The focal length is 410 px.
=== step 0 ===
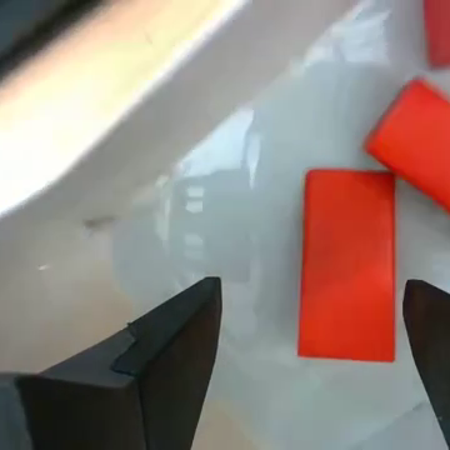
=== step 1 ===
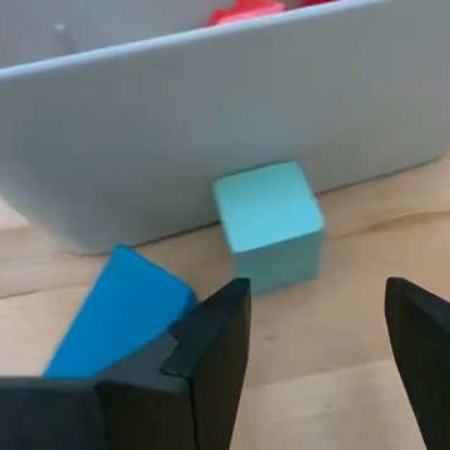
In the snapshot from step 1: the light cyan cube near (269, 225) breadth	33 millimetres
